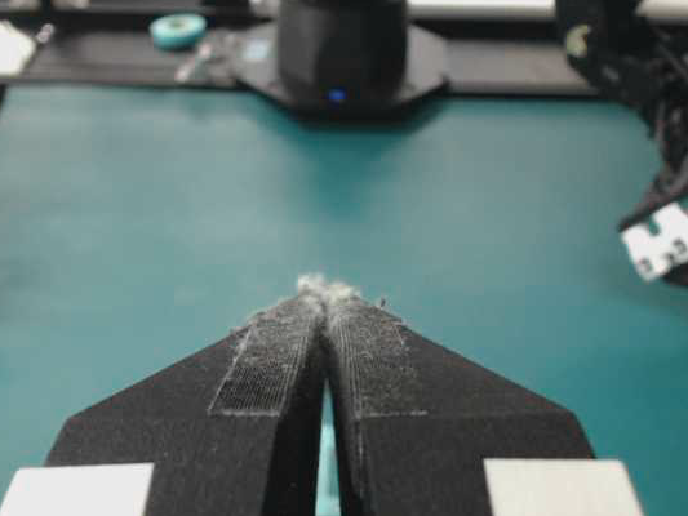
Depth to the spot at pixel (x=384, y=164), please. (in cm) 70 centimetres
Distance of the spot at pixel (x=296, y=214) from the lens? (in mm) 627 millimetres
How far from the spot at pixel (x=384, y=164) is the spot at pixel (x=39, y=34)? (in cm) 43 centimetres
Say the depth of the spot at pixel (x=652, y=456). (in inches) 17 inches
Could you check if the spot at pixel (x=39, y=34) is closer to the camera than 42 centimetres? No
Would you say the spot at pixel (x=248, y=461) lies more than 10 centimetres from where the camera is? No
